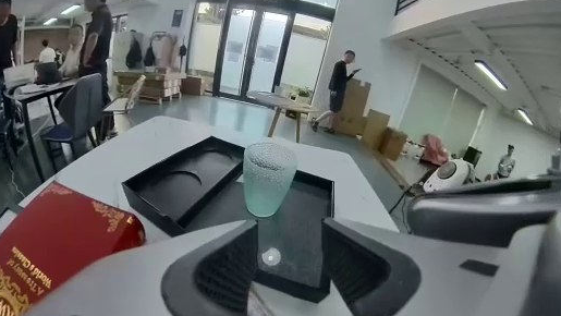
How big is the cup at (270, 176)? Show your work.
True span ≈ 11.1 cm
Opposite edges: (270, 143), (270, 215)
Span in pixels = 215 - 143 = 72 px
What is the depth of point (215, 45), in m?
3.487
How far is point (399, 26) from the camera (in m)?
2.586
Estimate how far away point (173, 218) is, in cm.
18.0
